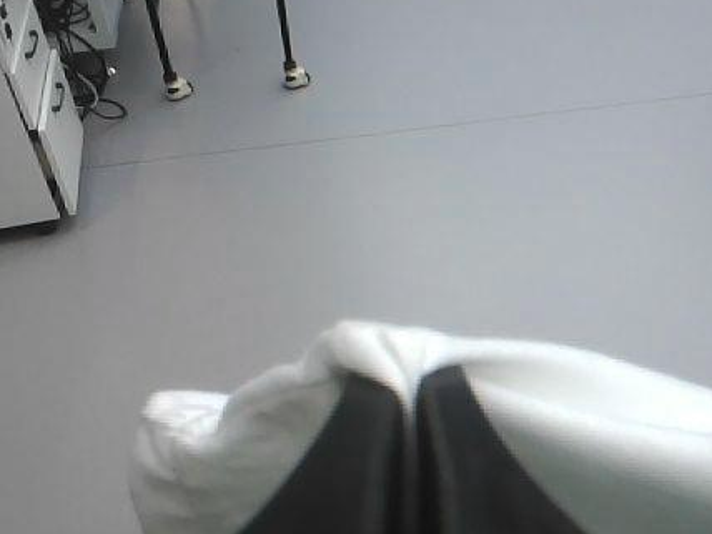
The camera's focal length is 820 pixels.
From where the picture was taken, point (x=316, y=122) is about 205.7 cm away.
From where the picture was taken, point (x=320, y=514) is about 8.0 cm away.
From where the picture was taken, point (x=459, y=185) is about 179.9 cm away.
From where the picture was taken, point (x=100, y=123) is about 218.7 cm away.
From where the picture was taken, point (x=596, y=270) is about 155.6 cm away.
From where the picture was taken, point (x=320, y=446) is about 9.3 cm away.
